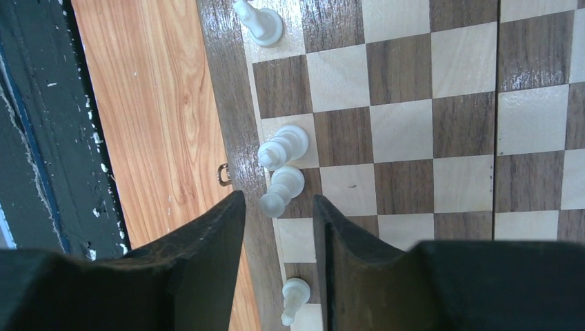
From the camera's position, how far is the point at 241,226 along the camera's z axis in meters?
0.127

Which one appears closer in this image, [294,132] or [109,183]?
[294,132]

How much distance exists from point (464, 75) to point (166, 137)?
7.39 inches

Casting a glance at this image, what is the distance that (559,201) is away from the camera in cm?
14.5

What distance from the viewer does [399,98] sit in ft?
0.488

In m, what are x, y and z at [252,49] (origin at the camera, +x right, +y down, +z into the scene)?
(-0.020, -0.061, 0.159)

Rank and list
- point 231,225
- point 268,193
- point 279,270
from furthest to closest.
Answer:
1. point 279,270
2. point 268,193
3. point 231,225

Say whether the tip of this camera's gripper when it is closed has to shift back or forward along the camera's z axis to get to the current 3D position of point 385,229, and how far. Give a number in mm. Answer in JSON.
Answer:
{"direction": "forward", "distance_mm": 19}

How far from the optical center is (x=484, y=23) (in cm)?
13.2

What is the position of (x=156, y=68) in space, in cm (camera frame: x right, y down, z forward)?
(-9.0, -6.5, 20.0)

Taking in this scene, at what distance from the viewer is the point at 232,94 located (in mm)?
168

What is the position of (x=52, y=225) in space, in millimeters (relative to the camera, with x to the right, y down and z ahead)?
(-206, 54, 254)

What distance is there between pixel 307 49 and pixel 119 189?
18.4 cm

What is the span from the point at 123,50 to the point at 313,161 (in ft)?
0.499

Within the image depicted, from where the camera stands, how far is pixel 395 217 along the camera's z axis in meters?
0.165

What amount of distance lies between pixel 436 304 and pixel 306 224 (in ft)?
0.494

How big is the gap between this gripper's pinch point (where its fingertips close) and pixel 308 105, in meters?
0.053

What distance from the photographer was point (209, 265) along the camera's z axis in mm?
79

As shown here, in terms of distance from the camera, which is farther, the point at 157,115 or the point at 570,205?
the point at 157,115

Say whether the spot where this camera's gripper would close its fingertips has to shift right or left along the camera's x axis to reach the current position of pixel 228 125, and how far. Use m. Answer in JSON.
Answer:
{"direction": "left", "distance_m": 0.030}

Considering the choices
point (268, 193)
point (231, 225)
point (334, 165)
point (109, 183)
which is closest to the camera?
point (231, 225)

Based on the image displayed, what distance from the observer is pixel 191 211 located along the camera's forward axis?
0.737ft

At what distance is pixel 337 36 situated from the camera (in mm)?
147

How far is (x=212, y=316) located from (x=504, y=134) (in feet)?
0.495

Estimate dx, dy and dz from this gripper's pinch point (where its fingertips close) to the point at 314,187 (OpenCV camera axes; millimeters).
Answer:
(21, -4, 22)

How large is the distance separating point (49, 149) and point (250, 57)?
7.75 inches

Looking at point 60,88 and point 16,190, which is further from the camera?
point 16,190
